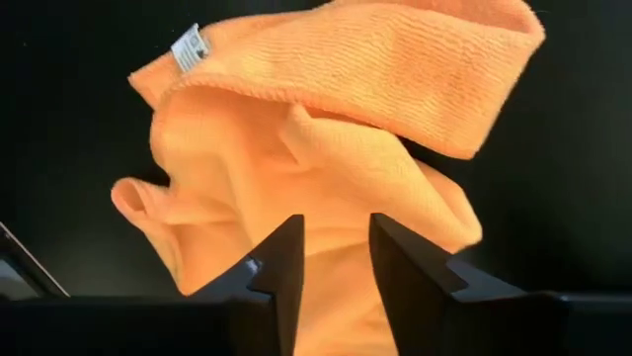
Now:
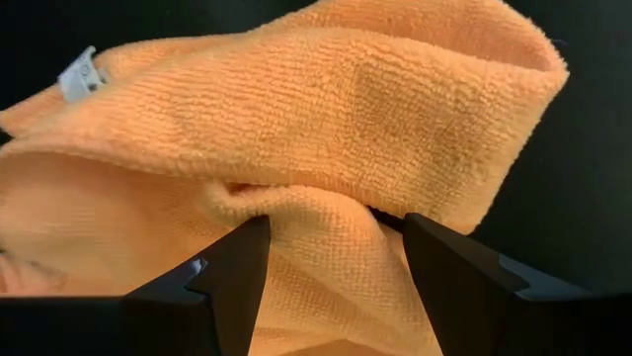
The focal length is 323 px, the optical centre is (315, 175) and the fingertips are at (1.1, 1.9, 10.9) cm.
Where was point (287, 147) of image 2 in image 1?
[348, 85]
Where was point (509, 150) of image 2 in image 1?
[500, 91]
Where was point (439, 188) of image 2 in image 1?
[451, 120]
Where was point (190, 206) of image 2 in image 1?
[274, 131]
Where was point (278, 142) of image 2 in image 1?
[343, 80]
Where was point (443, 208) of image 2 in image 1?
[454, 136]
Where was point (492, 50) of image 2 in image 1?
[489, 19]
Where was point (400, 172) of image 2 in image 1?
[424, 108]
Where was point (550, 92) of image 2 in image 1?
[530, 48]
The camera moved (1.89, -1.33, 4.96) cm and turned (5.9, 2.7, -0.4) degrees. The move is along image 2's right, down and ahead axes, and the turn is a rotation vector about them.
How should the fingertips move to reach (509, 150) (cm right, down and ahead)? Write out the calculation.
Same point in image 1: (500, 91)
Lens distortion: small, but the shift is too small to rely on once the turn is undone
Estimated depth ≈ 10.0 cm
Right of the camera = (x − centre x) × depth ÷ focal length = (509 − 315) × 10.0 ÷ 323 = 6.0 cm
Down from the camera = (y − centre y) × depth ÷ focal length = (150 − 175) × 10.0 ÷ 323 = -0.8 cm
Offset = (right, down, depth) − fingertips = (6.0, -0.8, 10.0) − (1.1, 1.9, 10.9) = (4.9, -2.7, -0.9) cm
Between the fingers? no
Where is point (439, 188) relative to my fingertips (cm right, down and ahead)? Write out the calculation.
Same point in image 1: (451, 120)
Lens distortion: small
With the camera's turn undone = (451, 120) rotated by (-5.9, -2.7, 0.4) degrees = (432, 155)
Parallax in y = 155 − 188 = -33 px
Pixels from centre = 155 − 175 = -20 px
Depth = (focal length × move down − pixels from centre × move ahead) ÷ parallax = (323 × (-1.33) − (-20) × 4.96) ÷ (-33) = (-429.59 − (-99.2)) ÷ (-33) = -330.39 ÷ (-33) = 10.0 cm
Right of the camera = (x − centre x) × depth ÷ focal length = (439 − 315) × 10.0 ÷ 323 = 3.8 cm
Down from the camera = (y − centre y) × depth ÷ focal length = (188 − 175) × 10.0 ÷ 323 = 0.4 cm
Offset = (right, down, depth) − fingertips = (3.8, 0.4, 10.0) − (1.1, 1.9, 10.9) = (2.7, -1.5, -0.9) cm
Between the fingers? maybe
